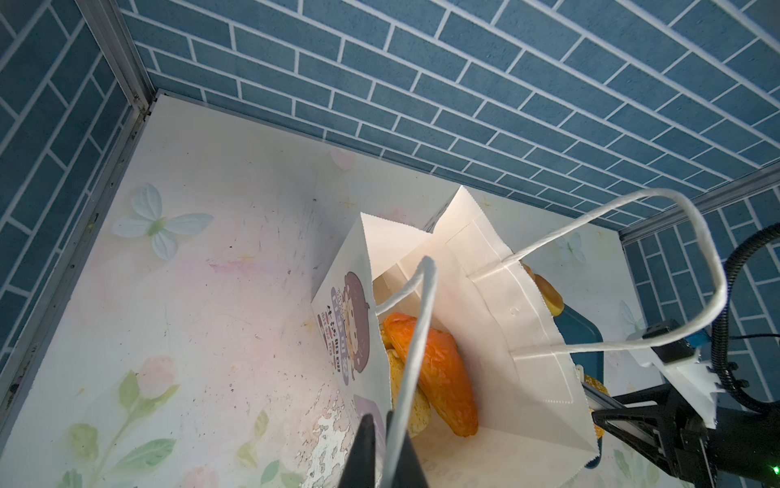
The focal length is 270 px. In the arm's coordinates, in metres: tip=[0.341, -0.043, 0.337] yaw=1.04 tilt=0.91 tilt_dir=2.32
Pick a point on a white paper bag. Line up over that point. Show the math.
White paper bag: at (532, 446)
Going straight down, the gripper lands at: (294, 399)
Offset right in the picture ≈ 0.162 m
Offset up in the picture ≈ -0.028 m
Picture right, in the arm's axes = (cos(yaw), sin(yaw)) = (cos(1.04), sin(1.04)) = (0.506, 0.862)
Picture up, in the arm's axes = (-sin(yaw), cos(yaw)) = (-0.862, 0.506)
Move = offset right × picture right + offset up × picture up = 0.162 × (0.506, 0.862) + (-0.028) × (-0.862, 0.506) = (0.106, 0.125) m
Goal = tip + move = (0.341, -0.043) + (0.106, 0.125) = (0.447, 0.082) m
Distance to move = √(0.106² + 0.125²) = 0.164 m
Lined up before the move (within 0.02 m)? 0.164 ≥ 0.02, so no
